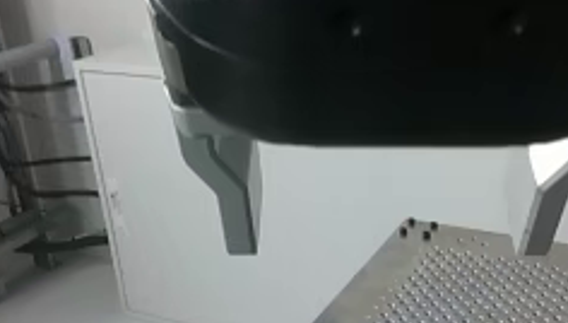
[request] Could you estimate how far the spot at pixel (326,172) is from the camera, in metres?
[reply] 1.51 m.
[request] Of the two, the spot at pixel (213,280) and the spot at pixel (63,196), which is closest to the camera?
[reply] The spot at pixel (213,280) is closer to the camera.
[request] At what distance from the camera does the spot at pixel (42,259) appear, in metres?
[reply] Its depth is about 2.25 m.
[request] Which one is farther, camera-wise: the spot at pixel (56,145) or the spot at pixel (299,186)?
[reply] Looks like the spot at pixel (56,145).
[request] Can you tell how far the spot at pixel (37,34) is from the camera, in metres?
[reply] It's about 2.09 m away.
